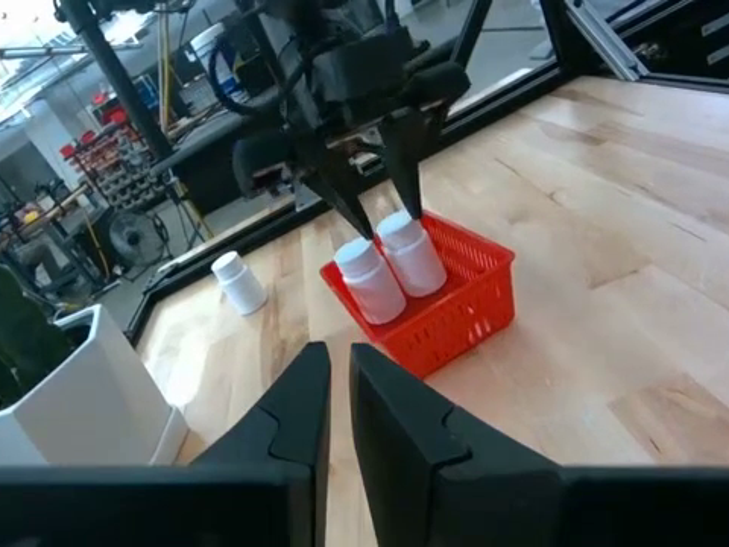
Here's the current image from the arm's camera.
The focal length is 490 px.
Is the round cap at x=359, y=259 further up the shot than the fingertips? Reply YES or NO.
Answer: YES
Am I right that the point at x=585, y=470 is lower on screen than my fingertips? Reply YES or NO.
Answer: YES
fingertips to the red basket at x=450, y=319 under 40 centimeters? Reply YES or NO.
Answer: YES
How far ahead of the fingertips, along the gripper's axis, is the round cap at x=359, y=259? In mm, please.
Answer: 281 millimeters
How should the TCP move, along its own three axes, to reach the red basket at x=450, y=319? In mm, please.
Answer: right by 98 millimeters; down by 90 millimeters; forward by 218 millimeters
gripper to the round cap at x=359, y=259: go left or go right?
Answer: right
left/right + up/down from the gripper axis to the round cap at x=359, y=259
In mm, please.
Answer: right by 41 millimeters; down by 65 millimeters
